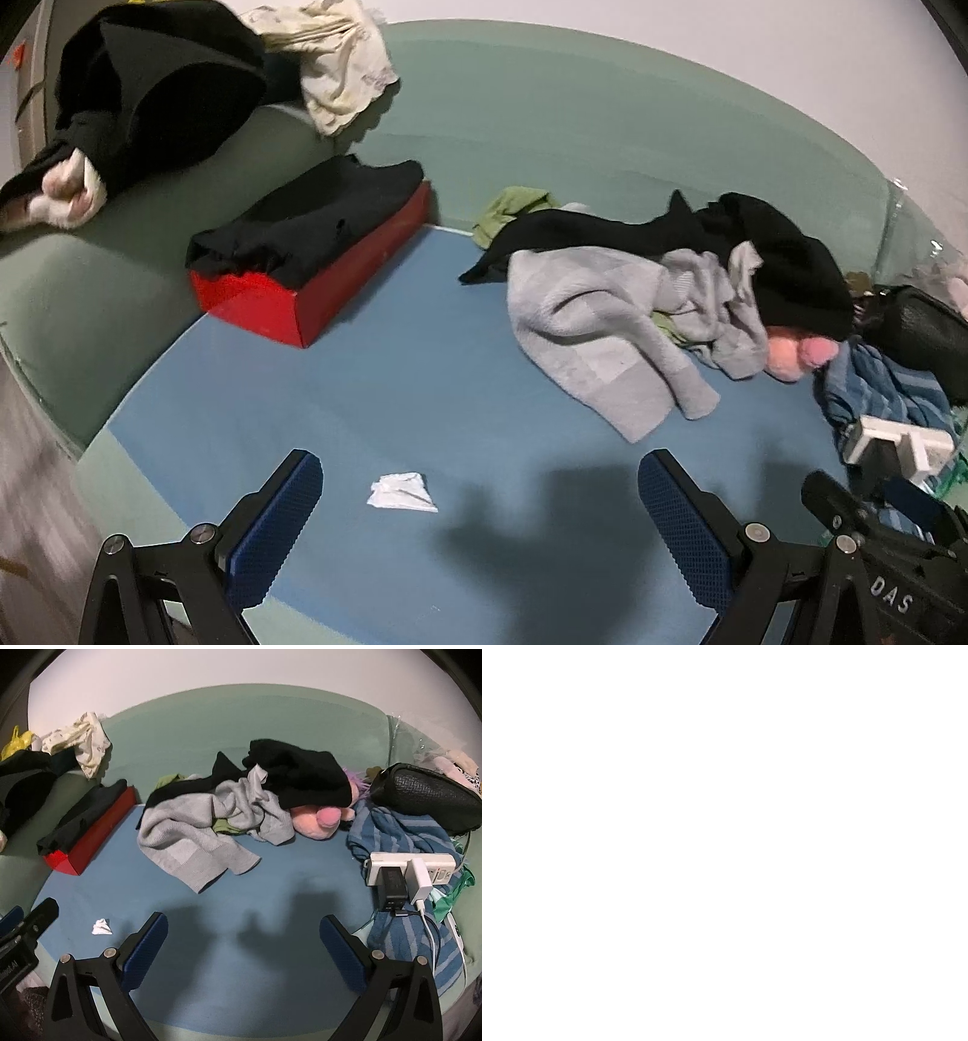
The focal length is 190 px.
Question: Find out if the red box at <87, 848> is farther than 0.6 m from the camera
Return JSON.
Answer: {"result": false}

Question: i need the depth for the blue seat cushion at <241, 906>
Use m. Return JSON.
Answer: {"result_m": 0.293}

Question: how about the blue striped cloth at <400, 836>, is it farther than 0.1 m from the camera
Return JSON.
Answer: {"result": true}

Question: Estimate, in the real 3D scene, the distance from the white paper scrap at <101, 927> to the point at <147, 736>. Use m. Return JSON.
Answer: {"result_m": 0.568}

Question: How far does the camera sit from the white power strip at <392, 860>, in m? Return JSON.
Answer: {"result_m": 0.230}

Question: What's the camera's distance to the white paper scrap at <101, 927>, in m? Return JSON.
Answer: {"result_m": 0.258}

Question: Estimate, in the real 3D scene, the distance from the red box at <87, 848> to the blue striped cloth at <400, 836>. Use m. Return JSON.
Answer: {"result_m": 0.763}

